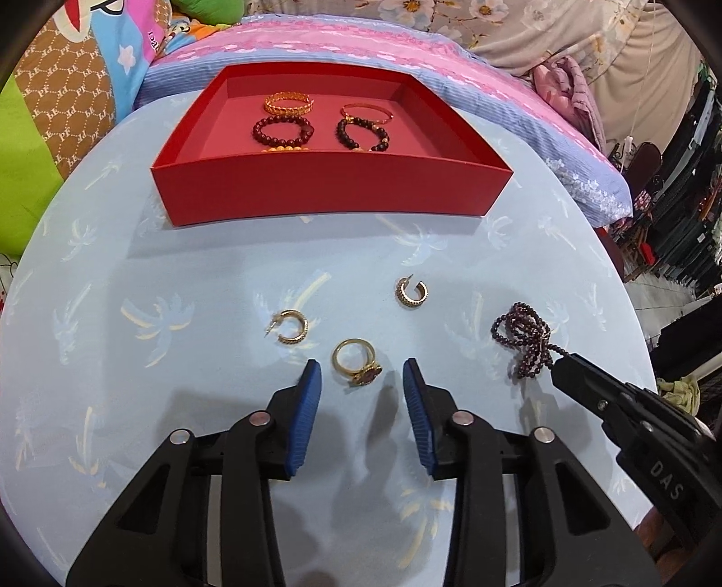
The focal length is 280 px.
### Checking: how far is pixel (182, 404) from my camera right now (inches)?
4.1 inches

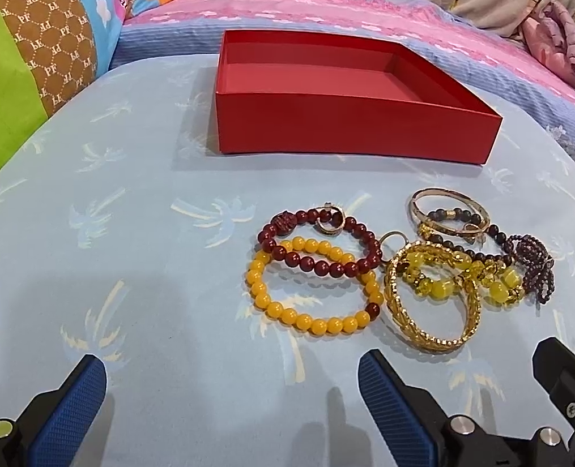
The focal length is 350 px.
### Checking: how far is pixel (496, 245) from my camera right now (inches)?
8.4 inches

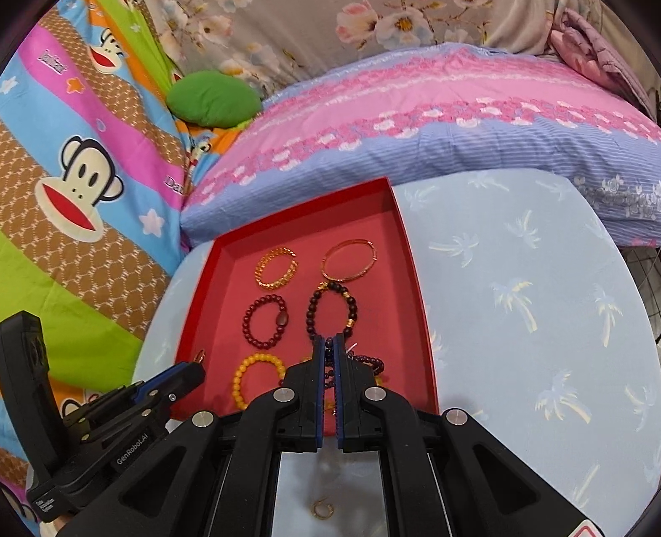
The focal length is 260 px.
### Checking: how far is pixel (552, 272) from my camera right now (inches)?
6.7 inches

